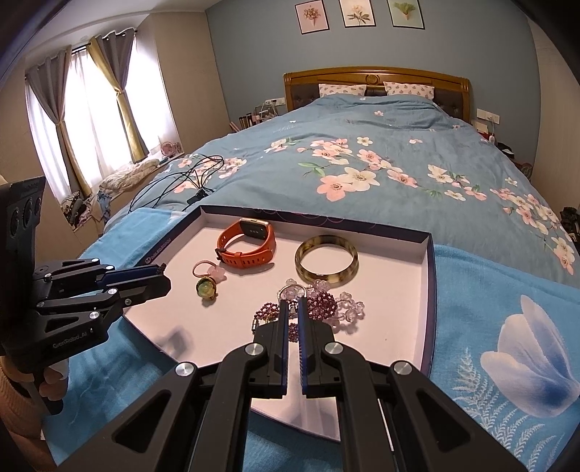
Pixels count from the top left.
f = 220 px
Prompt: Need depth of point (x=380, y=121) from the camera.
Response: About 1031 mm.

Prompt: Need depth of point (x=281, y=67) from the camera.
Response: About 1756 mm.

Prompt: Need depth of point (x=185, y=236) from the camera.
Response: About 284 mm.

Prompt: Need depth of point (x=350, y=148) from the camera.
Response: About 644 mm.

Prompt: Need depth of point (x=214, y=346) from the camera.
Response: About 167 mm.

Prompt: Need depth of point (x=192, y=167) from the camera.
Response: About 899 mm.

